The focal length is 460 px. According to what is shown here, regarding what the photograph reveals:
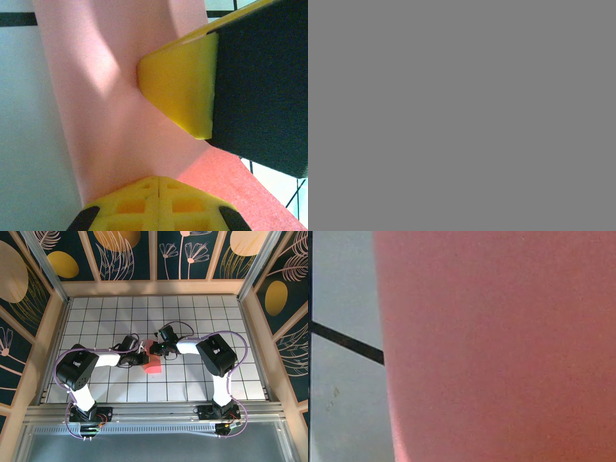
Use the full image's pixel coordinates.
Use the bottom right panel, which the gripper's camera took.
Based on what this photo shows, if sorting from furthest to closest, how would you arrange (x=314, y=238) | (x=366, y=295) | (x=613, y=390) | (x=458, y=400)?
1. (x=314, y=238)
2. (x=366, y=295)
3. (x=458, y=400)
4. (x=613, y=390)

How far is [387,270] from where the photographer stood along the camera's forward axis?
12.2 cm

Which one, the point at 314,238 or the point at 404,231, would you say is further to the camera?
the point at 314,238

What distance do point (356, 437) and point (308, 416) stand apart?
0.110 ft

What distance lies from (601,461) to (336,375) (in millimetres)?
102

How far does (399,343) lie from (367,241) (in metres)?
0.033

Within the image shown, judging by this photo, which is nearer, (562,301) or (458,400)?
(562,301)

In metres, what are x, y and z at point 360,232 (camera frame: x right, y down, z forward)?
(-0.028, -0.032, 0.137)

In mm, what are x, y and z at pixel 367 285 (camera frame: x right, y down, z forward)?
(-26, -17, 137)

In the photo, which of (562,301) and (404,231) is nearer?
(562,301)

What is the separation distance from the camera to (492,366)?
3.72 inches

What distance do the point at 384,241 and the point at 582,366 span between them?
0.219 ft

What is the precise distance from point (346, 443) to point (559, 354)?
0.095 m

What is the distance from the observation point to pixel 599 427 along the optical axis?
0.249 ft

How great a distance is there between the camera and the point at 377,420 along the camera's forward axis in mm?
137

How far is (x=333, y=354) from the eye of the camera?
155 millimetres

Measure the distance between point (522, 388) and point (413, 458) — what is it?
4.6 cm

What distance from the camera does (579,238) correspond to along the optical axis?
76 mm

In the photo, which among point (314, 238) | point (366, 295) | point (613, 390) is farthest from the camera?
point (314, 238)

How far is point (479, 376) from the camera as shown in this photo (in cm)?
9.8

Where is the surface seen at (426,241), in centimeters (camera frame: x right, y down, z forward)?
(-0.8, -2.4, 10.9)

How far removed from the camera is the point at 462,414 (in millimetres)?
104

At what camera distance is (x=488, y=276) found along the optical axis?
0.306 feet
